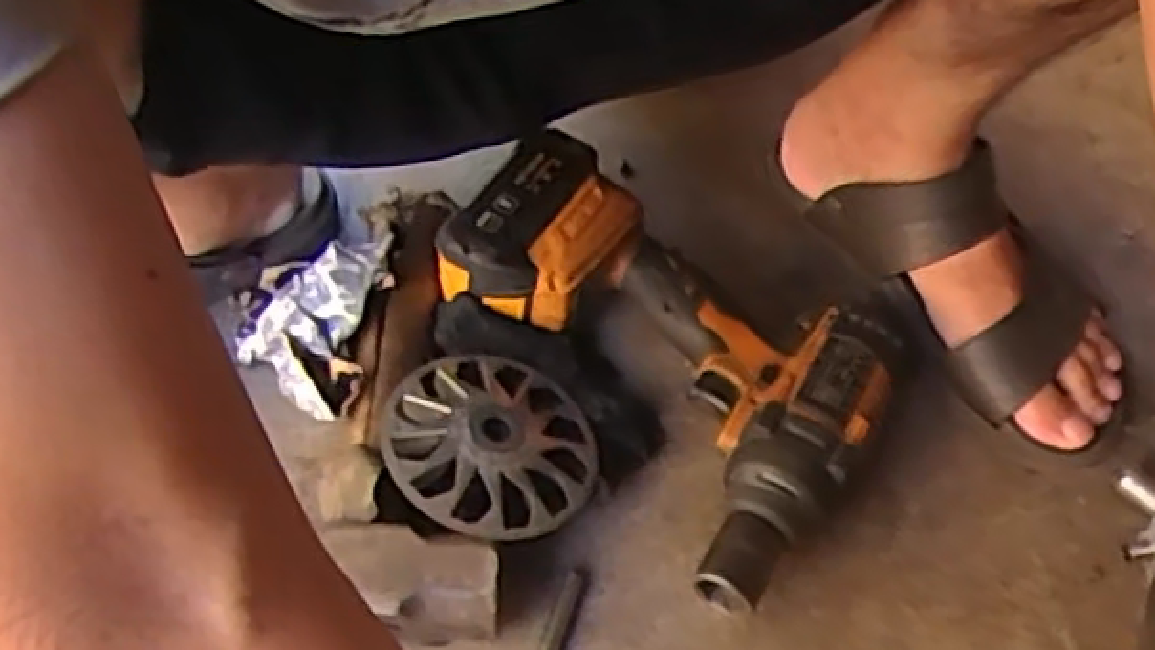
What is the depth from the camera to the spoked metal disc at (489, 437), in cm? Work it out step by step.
Edges: (379, 447), (598, 448)
Actual span parallel to the image plane: about 10.6 cm
Span in the image = sqrt((598 - 379)^2 + (448 - 447)^2) = 219 px
Focal length: about 1120 px
Depth = focal length * actual span / span in the image = 1120 * 10.6 / 219 = 54.2 cm
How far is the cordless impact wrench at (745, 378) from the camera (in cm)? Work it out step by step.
Edges: (456, 211), (837, 497)
Actual span parallel to the image plane: about 24.8 cm
Span in the image = sqrt((837 - 456)^2 + (497 - 211)^2) = 476 px
Depth = focal length * actual span / span in the image = 1120 * 24.8 / 476 = 58.4 cm
